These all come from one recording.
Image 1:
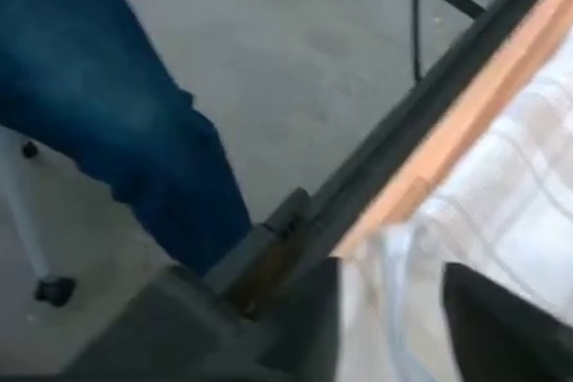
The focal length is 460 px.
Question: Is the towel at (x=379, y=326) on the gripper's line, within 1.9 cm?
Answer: No

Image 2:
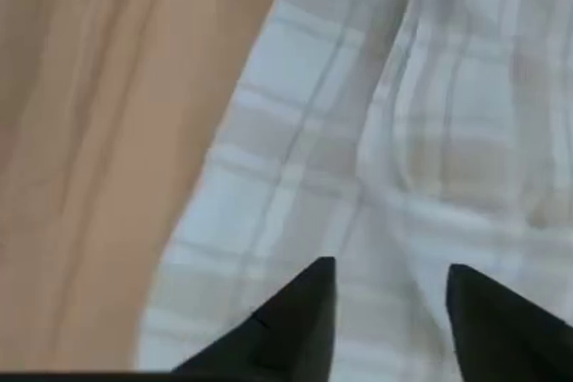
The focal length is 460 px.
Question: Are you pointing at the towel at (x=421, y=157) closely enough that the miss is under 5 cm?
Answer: Yes

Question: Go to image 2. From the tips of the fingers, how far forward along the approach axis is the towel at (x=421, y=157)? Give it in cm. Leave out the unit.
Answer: 13.6

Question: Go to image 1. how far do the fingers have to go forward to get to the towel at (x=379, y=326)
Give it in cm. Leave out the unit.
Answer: 4.0

